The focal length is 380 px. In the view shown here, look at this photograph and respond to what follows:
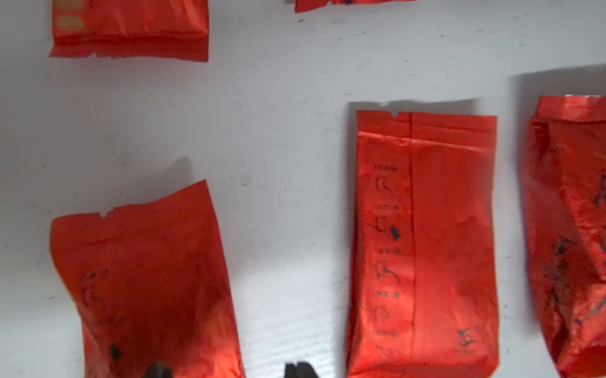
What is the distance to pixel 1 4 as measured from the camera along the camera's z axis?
11.9 centimetres

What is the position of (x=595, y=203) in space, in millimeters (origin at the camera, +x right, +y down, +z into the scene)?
(101, 4, 158)

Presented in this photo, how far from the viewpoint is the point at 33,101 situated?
0.12m

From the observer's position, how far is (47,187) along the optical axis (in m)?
0.13

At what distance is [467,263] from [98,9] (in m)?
0.16

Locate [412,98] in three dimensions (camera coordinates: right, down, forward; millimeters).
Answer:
(42, -35, 164)

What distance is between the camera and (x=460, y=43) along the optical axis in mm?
168

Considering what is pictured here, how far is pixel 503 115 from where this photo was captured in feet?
0.57

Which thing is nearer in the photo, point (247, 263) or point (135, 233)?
point (135, 233)

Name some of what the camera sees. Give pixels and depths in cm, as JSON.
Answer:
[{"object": "bag", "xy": [152, 301], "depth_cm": 11.7}]

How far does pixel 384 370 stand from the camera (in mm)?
157

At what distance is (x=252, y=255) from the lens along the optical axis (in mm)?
150

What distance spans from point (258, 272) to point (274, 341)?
0.086ft

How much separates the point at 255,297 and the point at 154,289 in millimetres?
45

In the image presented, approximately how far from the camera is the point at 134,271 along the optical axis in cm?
11.7

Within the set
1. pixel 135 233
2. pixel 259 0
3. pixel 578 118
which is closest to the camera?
pixel 135 233

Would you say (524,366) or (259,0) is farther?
(524,366)

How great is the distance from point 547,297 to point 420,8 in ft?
0.39
